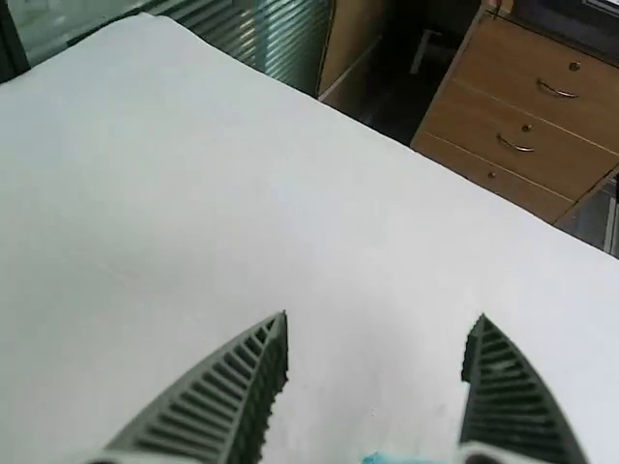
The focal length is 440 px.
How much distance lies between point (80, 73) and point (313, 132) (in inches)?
8.01

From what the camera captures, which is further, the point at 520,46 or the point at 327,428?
the point at 520,46

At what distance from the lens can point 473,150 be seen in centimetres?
129.9

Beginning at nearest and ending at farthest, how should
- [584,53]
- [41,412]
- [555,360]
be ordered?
1. [41,412]
2. [555,360]
3. [584,53]

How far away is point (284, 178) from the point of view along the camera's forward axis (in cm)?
38.1

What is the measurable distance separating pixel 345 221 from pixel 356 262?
3.7 centimetres

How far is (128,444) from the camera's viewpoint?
79 millimetres

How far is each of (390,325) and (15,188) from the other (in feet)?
0.974

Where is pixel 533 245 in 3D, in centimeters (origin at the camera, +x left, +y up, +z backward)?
(-22.6, -1.8, -42.7)

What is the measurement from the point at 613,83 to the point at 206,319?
3.579 ft

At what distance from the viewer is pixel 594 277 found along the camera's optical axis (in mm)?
431

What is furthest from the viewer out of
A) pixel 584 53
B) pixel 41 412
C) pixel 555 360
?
pixel 584 53

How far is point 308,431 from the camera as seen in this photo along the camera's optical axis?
30.3cm

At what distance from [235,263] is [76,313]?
0.367 ft

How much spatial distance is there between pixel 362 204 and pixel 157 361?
21.0cm

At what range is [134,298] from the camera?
1.009 ft

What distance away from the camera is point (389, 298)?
361 millimetres

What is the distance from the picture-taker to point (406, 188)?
0.413 m

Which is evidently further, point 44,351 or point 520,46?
point 520,46

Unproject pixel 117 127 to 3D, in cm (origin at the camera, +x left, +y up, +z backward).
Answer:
(14.7, 8.0, -35.6)

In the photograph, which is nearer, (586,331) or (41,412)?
(41,412)

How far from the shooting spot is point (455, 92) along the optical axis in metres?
1.204

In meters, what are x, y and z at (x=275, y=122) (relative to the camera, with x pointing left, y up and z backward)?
(0.022, 0.095, -0.402)
